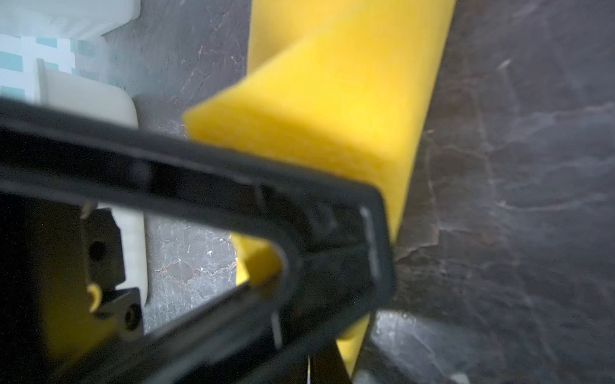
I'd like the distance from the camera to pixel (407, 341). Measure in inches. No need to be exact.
3
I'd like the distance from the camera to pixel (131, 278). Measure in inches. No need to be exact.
9
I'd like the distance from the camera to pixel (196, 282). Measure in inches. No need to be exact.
7
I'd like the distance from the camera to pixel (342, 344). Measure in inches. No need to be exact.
3
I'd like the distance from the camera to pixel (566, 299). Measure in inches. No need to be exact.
2
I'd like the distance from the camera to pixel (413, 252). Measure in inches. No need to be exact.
3
